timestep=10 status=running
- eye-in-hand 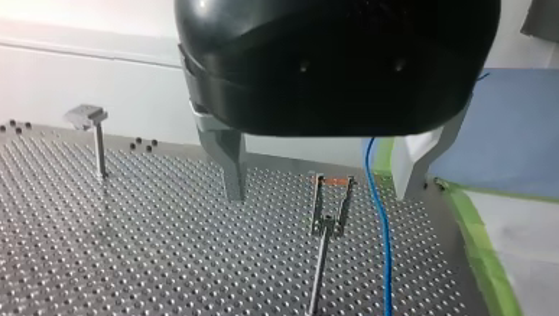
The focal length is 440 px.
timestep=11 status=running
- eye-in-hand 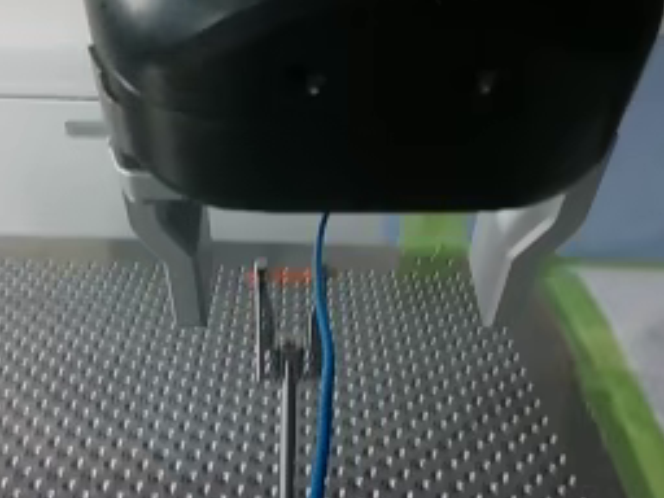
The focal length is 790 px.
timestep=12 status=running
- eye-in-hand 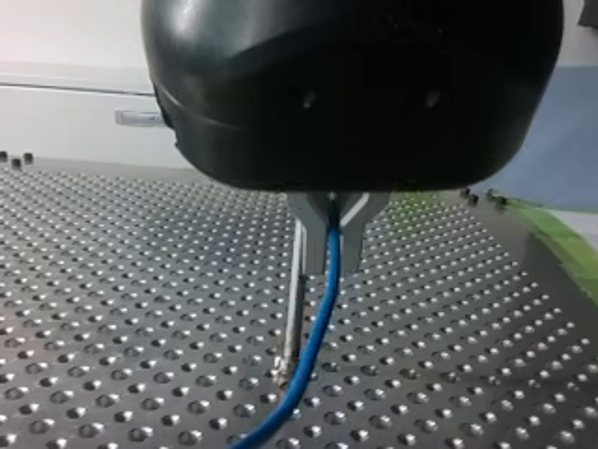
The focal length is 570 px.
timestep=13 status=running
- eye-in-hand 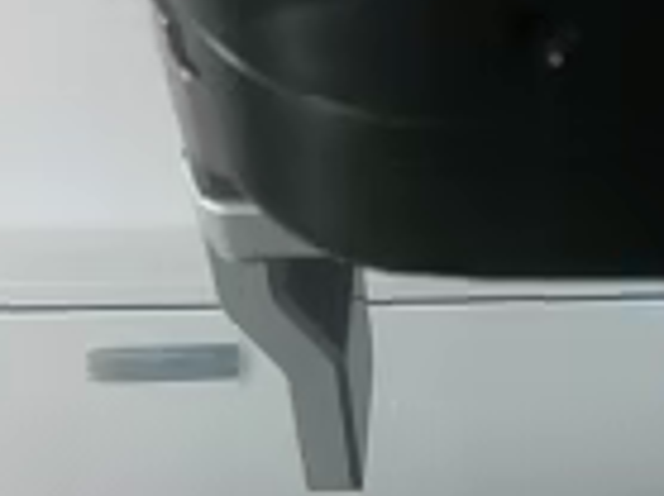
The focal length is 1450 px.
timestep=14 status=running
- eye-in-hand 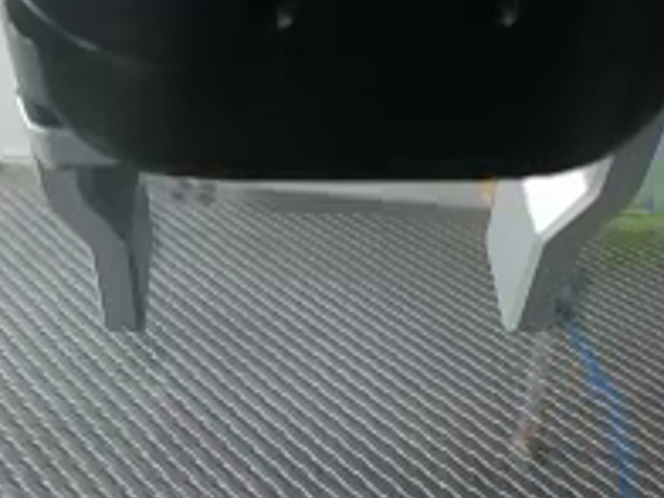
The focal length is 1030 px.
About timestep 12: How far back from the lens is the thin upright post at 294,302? 27.1 cm
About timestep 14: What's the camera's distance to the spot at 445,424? 78.0 cm
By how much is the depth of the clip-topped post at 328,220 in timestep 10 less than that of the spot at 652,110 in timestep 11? 64.6 cm
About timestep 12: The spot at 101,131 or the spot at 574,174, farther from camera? The spot at 101,131
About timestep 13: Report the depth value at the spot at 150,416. 114.4 cm
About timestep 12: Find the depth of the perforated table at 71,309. 32.0 cm
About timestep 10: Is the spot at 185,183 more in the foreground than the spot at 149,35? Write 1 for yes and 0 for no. 1
